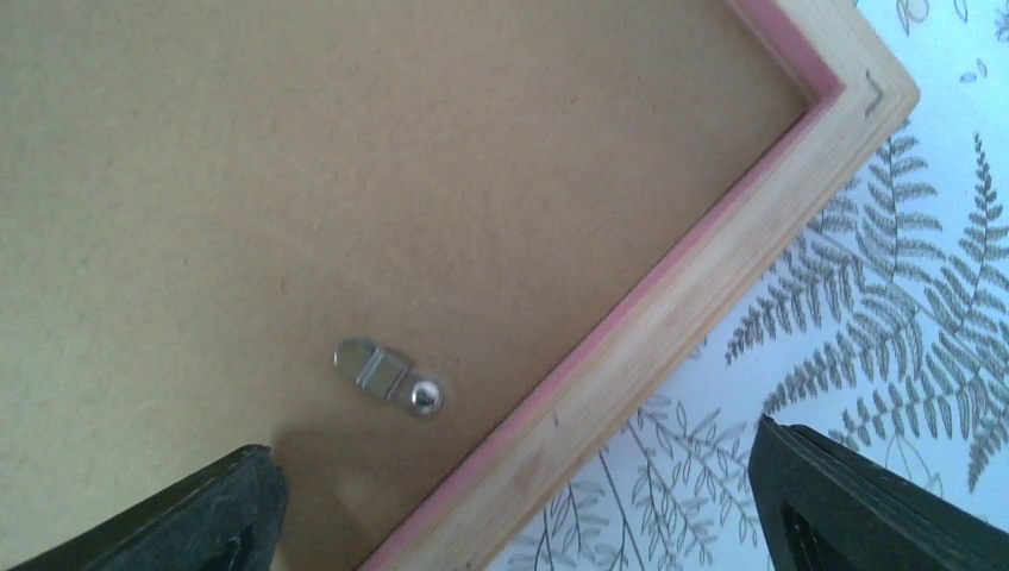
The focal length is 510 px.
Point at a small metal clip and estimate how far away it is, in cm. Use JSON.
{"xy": [380, 371], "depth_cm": 10.4}
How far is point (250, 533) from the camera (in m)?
0.085
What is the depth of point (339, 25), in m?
0.104
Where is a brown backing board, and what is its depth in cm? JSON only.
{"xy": [306, 173], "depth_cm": 10.2}
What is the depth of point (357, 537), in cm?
10.3
